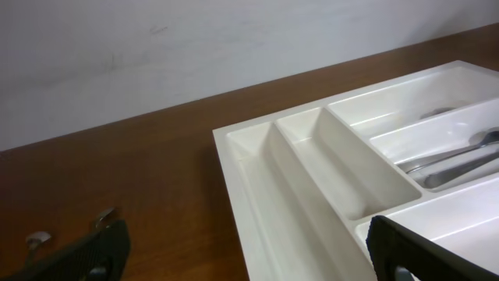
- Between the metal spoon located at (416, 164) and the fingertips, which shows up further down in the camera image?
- In the camera image, the fingertips appear further down.
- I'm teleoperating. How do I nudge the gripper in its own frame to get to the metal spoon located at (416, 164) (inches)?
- The hand-frame displacement from the fingertips to the metal spoon located at (416, 164) is 8.3 in to the right, 3.7 in down and 8.0 in forward.
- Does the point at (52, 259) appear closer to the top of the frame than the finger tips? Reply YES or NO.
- NO.
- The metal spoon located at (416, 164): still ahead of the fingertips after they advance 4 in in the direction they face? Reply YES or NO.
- YES
